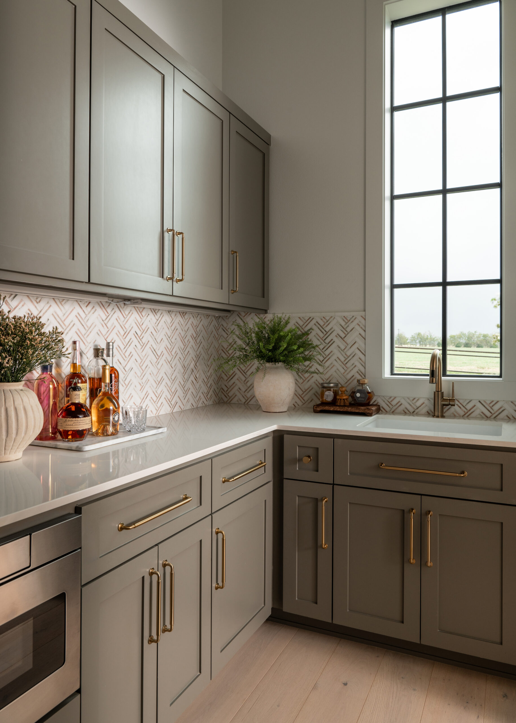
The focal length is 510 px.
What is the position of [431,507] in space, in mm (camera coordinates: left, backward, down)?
(-634, -1854, 532)

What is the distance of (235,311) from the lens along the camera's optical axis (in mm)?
2816

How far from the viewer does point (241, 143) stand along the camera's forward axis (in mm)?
2484

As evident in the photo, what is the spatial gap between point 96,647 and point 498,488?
1359 millimetres

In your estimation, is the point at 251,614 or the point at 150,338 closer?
the point at 251,614

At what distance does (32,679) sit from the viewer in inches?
39.8

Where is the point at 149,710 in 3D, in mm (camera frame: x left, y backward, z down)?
(290, -1358, 933)

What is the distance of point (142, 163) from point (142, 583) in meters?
1.35

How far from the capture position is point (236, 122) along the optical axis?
2422 mm

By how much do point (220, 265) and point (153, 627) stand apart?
1474 mm

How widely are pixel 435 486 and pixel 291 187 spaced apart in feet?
5.67

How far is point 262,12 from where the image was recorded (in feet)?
9.35

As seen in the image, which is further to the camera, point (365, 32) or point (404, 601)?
point (365, 32)

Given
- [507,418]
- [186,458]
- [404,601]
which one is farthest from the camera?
[507,418]

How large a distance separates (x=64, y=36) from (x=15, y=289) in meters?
0.75

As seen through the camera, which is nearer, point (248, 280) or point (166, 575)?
point (166, 575)

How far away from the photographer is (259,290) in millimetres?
2678

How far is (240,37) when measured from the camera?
291 centimetres

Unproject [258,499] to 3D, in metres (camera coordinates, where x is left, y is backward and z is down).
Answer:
(0.00, -1.97, 0.54)

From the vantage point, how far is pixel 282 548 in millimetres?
2119

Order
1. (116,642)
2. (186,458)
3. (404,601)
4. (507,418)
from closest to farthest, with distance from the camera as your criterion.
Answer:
1. (116,642)
2. (186,458)
3. (404,601)
4. (507,418)

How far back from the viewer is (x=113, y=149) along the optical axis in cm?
164

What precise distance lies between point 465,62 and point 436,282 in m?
1.09
